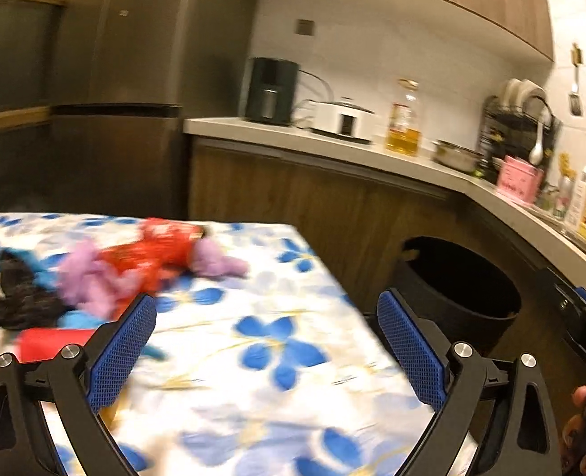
The scattered trash seen at (x=121, y=273) from the flowered desk seen at (x=270, y=363), distance?
(A) 169 mm (B) 99 mm
Answer: (A) 169 mm
For this photo, is the scattered trash seen at (x=121, y=273) or pixel (x=493, y=279) closer to the camera?
(A) the scattered trash seen at (x=121, y=273) (B) pixel (x=493, y=279)
Answer: (A) the scattered trash seen at (x=121, y=273)
So how far away from us is the flowered desk seen at (x=270, y=363) in this picture?
(A) 372 mm (B) 565 mm (C) 245 mm
Answer: (C) 245 mm
Which is the closer of the two, pixel (x=375, y=56) or pixel (x=150, y=77)?
(A) pixel (x=150, y=77) (B) pixel (x=375, y=56)
Answer: (A) pixel (x=150, y=77)
I need the actual distance from pixel (x=150, y=77) to pixel (x=375, y=56), not the on-screen one.
(A) 1056 mm (B) 10076 mm (C) 2240 mm (D) 4751 mm
Answer: (A) 1056 mm
How much distance separates the camera from pixel (x=287, y=87)?
(A) 1054 mm (B) 684 mm
Answer: (A) 1054 mm
